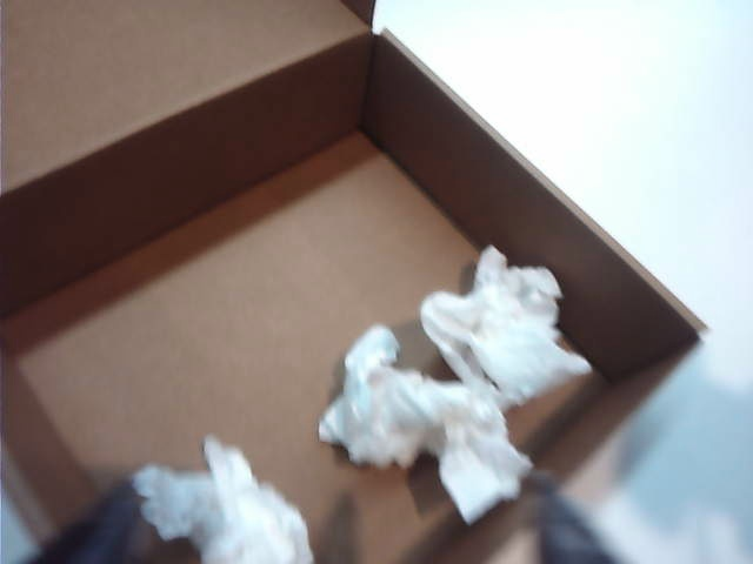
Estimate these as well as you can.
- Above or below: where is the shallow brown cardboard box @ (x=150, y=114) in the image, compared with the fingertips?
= above
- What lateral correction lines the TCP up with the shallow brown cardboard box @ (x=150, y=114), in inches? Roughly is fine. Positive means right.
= -3
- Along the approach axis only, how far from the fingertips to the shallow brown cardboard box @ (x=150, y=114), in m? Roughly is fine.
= 0.14
